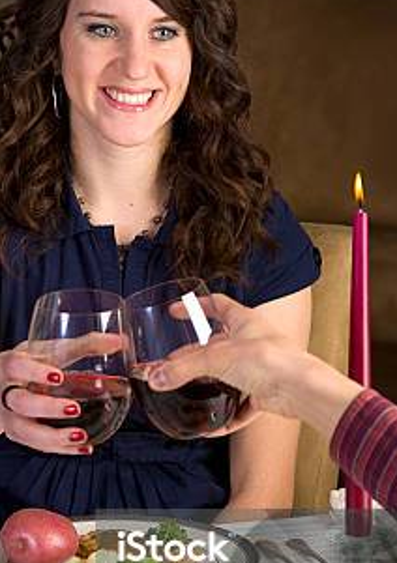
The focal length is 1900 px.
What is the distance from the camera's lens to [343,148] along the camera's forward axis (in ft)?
15.1

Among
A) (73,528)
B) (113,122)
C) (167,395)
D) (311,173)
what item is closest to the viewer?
(167,395)

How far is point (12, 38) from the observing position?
2.38 metres

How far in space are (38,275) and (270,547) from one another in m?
0.61

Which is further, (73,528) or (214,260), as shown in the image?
(214,260)

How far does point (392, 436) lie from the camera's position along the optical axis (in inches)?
52.6

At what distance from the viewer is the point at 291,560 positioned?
172cm

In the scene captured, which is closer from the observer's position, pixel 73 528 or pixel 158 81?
pixel 73 528

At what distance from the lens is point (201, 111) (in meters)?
2.26

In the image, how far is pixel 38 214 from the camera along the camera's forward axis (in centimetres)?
224

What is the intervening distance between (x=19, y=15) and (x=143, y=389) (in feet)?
3.35

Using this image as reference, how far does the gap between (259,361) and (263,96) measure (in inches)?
135

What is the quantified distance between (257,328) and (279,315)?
0.84 metres

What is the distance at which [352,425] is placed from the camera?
1.33 m

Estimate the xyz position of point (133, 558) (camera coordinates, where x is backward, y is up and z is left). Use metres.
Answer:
(-1.67, -0.25, 0.06)

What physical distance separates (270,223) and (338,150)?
2.34 meters

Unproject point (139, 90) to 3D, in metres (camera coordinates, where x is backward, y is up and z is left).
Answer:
(-2.17, 0.22, 0.07)

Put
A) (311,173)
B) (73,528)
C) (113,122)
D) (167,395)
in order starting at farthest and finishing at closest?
(311,173) → (113,122) → (73,528) → (167,395)

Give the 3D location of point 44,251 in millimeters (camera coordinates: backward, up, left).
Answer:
(-2247, 35, 183)

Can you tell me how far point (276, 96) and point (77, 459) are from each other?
267 cm

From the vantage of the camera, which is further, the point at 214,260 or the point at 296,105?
the point at 296,105

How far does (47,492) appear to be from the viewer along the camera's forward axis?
7.12ft

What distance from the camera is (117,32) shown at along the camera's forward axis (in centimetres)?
220
